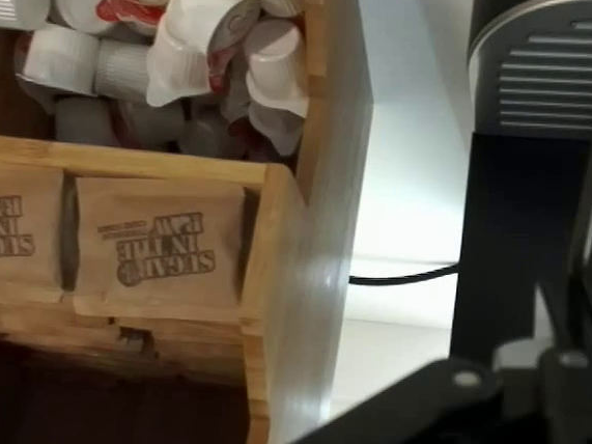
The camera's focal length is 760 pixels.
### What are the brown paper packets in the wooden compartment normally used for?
They hold sugar for sweetening drinks such as coffee or tea.

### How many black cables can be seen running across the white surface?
One cable

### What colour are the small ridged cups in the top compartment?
The small ridged cups are white.

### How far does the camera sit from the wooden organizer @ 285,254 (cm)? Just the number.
28.1

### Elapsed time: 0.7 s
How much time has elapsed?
0.7 s

